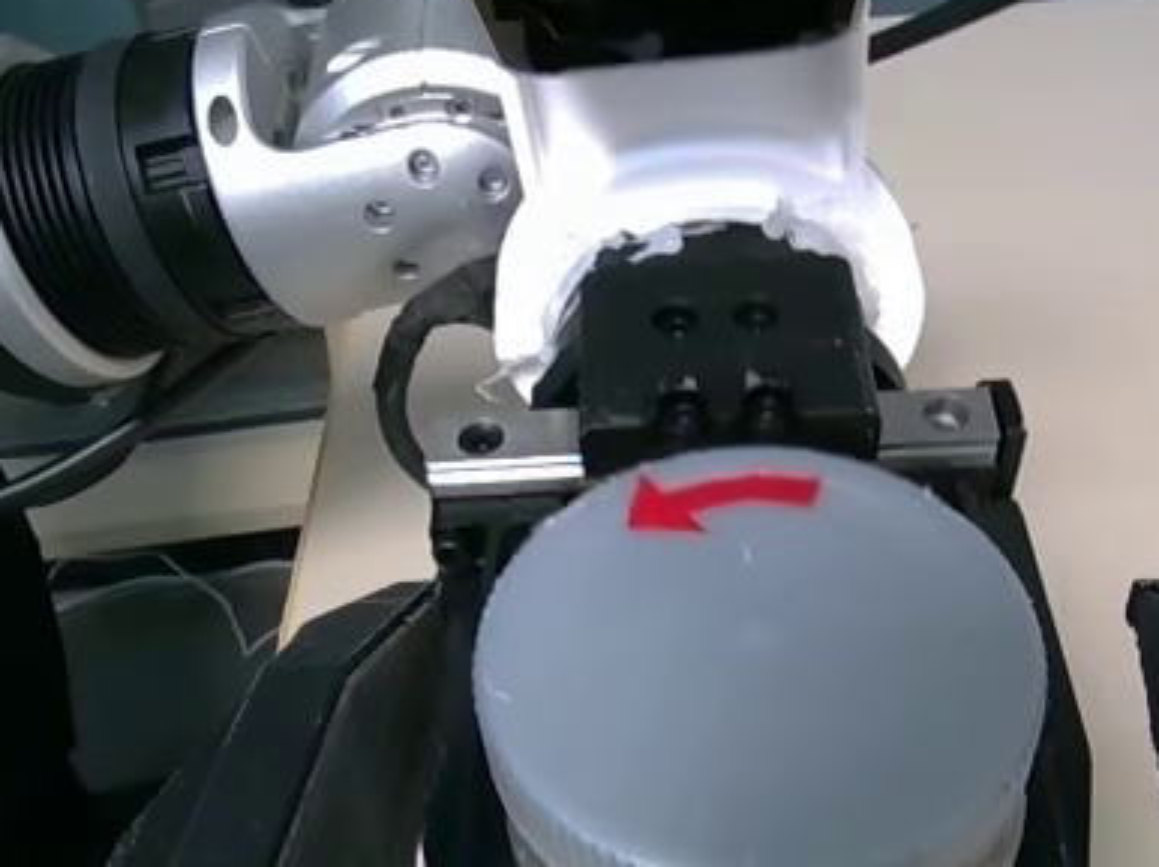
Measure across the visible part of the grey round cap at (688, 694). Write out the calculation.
Real size ≈ 5.0 cm
Opposite edges: (475, 694), (1043, 694)
Size in the image = 1043 - 475 = 568 px
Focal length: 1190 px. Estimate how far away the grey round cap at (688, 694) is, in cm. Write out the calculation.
Depth = focal length · real size / size in the image = 1190 · 5.0 / 568 = 10.5 cm
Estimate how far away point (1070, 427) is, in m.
0.387
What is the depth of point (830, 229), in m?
0.188
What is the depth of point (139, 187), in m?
0.232
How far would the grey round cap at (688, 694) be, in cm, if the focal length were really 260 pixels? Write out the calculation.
Depth = focal length · real size / size in the image = 260 · 5.0 / 568 = 2.3 cm
